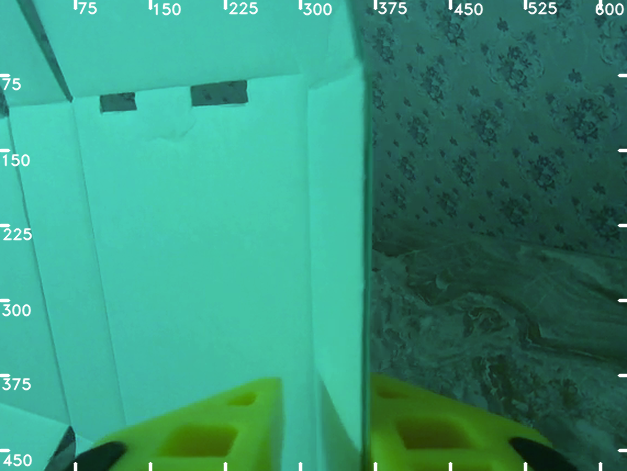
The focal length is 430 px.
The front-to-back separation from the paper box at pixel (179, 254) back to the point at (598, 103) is 27 cm.
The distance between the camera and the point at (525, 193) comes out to 54 cm.
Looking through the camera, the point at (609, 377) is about 38 cm away.
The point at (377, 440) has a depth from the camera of 6 cm.
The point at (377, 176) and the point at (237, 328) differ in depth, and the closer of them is the point at (237, 328).
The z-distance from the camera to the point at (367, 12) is 56 cm.
